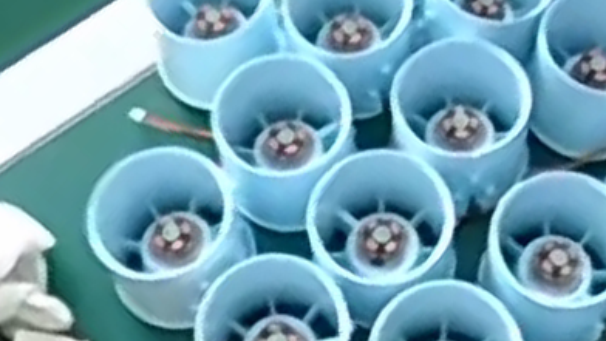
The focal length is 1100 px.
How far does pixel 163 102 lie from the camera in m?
0.478

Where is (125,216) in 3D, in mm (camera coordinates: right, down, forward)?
(-69, 18, 441)

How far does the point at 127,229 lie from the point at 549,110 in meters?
0.175

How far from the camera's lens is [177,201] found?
17.51 inches

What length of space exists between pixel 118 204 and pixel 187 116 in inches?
2.39

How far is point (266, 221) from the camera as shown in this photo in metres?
0.448

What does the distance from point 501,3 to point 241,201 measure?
0.134 m

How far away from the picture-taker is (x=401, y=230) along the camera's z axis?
0.415 metres

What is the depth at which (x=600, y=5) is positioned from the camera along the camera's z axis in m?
0.436

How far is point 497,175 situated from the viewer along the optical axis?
1.398 feet

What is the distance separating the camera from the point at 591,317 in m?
0.402

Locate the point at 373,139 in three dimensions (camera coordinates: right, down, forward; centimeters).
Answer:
(3.0, -1.3, 46.3)

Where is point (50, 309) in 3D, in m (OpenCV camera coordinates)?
(-0.094, 0.052, 0.425)

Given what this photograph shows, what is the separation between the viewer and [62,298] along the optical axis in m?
0.439

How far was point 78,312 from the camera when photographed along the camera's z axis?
43.9cm
